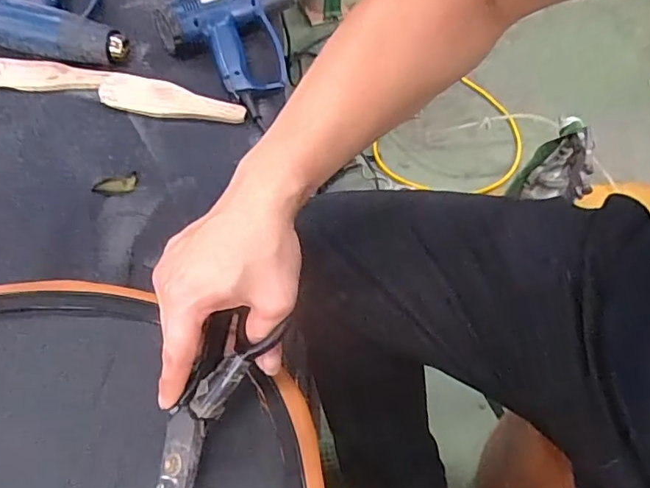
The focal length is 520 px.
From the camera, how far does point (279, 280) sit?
1.127 ft

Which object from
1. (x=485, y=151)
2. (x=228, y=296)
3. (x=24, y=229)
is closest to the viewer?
(x=228, y=296)

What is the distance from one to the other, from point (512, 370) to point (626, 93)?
3.587ft

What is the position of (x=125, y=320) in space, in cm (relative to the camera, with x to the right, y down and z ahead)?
(-16.8, 6.5, 43.1)

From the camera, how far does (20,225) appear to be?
0.663 m

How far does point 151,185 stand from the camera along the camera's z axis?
2.269 ft

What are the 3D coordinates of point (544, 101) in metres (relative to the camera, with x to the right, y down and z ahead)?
(0.501, -0.325, 1.231)

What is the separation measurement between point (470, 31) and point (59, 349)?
0.391m

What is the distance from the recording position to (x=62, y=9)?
82.2cm

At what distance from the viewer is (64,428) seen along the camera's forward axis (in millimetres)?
403

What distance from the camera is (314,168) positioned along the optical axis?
349 millimetres

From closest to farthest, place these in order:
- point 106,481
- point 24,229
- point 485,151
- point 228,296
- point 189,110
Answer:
1. point 228,296
2. point 106,481
3. point 24,229
4. point 189,110
5. point 485,151

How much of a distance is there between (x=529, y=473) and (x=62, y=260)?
589 millimetres

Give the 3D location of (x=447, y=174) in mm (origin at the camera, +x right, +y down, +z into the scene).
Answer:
(264, -150, 1157)

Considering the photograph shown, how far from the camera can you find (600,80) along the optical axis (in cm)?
123.3

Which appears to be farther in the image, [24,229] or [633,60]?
[633,60]

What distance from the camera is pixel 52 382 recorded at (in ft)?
1.347

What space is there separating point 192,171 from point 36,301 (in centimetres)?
31.3

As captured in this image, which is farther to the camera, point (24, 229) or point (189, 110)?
point (189, 110)

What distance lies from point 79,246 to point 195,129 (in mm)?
224

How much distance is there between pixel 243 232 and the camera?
1.096 feet

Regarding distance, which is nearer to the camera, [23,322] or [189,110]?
[23,322]

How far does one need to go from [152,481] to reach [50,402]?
4.08 inches
